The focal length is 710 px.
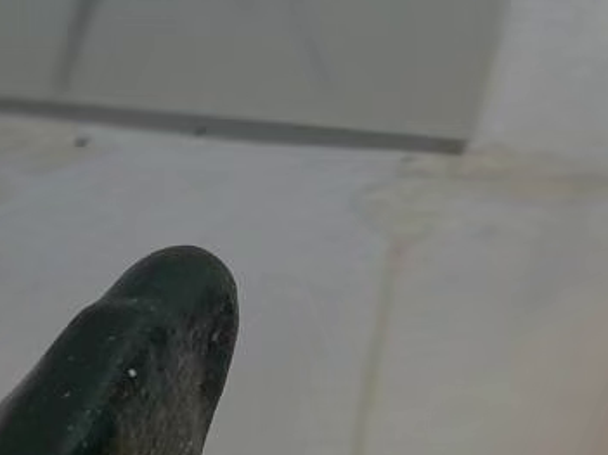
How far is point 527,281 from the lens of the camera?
18.35 inches

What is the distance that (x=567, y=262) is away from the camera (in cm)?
47.0

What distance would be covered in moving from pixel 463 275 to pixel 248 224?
0.490 feet

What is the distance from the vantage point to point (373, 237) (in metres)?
0.413

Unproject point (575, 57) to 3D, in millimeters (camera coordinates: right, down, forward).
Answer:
(163, -102, 403)

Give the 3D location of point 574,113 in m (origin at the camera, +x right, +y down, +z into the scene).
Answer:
(0.169, -0.072, 0.420)

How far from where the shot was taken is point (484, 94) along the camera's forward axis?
39.3 cm

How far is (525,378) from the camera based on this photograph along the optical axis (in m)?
0.506

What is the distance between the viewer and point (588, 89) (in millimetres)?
415

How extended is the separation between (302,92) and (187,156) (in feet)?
0.214

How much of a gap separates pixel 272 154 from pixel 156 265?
0.282 m

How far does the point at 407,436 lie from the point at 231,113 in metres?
0.271

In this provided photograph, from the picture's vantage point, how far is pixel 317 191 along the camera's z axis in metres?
0.390

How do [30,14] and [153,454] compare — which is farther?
[30,14]

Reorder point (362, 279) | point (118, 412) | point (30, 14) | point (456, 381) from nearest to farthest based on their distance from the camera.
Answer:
point (118, 412), point (30, 14), point (362, 279), point (456, 381)

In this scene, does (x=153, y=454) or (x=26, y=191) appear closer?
(x=153, y=454)

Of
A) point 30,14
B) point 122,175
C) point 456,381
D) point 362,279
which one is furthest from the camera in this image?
point 456,381

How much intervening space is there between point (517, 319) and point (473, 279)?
5.6 centimetres

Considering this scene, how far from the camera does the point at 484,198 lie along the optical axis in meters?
0.426

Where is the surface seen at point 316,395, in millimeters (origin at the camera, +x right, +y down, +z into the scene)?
(9, 107, 452)

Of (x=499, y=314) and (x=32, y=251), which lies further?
(x=499, y=314)

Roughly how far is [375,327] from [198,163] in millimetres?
158

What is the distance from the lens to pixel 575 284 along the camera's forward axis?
482 mm
